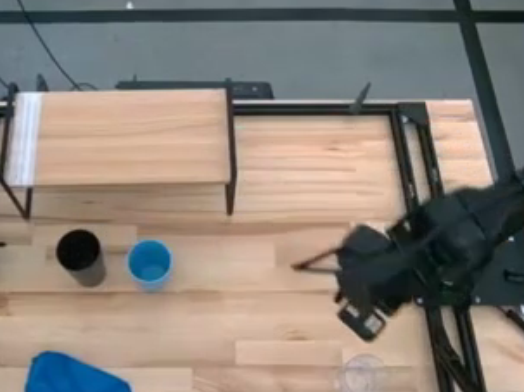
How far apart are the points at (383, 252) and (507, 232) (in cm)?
30.4
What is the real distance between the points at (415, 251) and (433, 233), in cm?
3.4
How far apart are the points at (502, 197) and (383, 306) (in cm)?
21.7
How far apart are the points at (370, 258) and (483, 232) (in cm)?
11.9
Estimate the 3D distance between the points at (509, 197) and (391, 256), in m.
0.141
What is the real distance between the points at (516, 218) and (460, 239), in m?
0.293
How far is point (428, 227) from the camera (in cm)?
58.7
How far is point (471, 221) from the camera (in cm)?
57.4
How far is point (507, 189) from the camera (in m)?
0.605
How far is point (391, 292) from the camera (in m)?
0.617
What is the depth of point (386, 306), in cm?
72.8
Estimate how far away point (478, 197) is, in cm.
59.3
